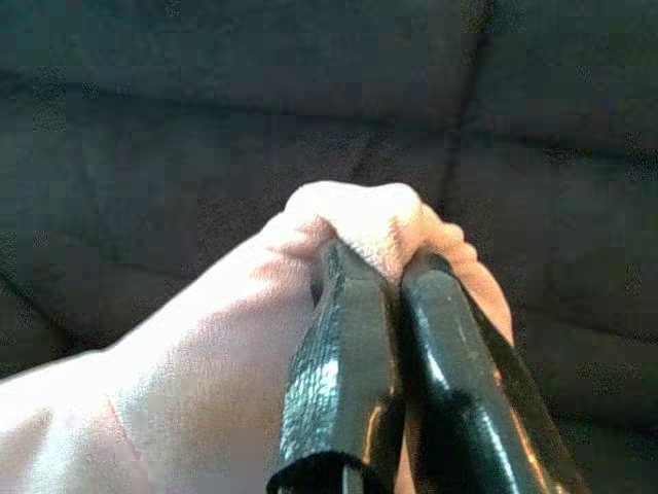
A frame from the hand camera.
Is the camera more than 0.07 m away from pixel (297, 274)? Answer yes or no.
Yes

